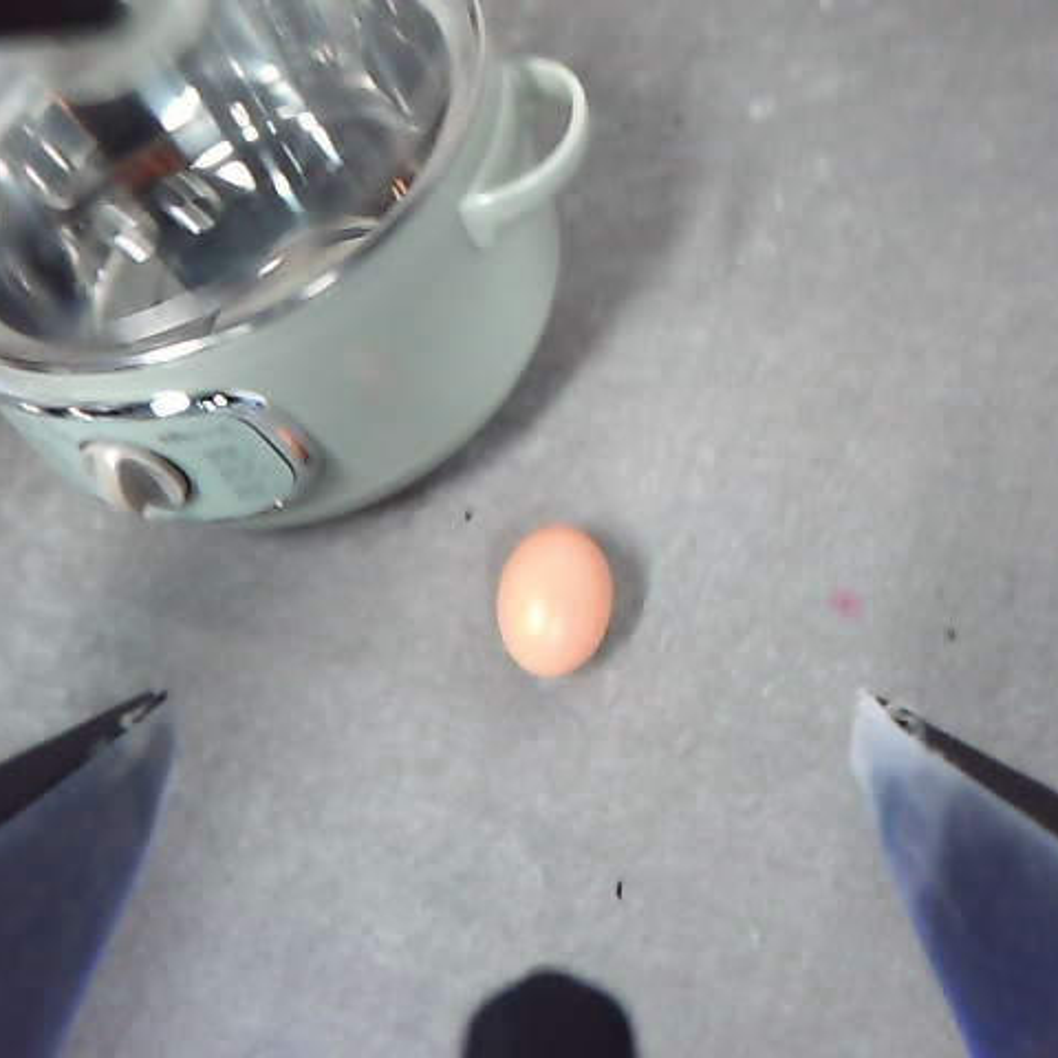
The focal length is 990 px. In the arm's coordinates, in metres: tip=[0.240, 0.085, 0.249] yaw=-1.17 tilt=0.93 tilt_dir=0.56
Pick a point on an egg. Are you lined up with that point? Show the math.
Egg: at (552, 600)
Where the gripper would land if lowered straight down: (677, 964)
Offset right in the image ~ -0.035 m
Offset up in the image ~ 0.116 m
Image right, in the arm's axes = (cos(yaw), sin(yaw)) = (cos(-1.17), sin(-1.17)) = (0.390, -0.921)
Image up, in the arm's axes = (-sin(yaw), cos(yaw)) = (0.921, 0.390)
Move = offset right * image right + offset up * image up = -0.035 * (0.390, -0.921) + 0.116 * (0.921, 0.390) = (0.093, 0.077) m
Target = tip + move = (0.240, 0.085) + (0.093, 0.077) = (0.333, 0.162) m
Distance to move = sqrt(0.093**2 + 0.077**2) = 0.121 m
Lined up (within 0.02 m)? 0.121 >= 0.02, so no
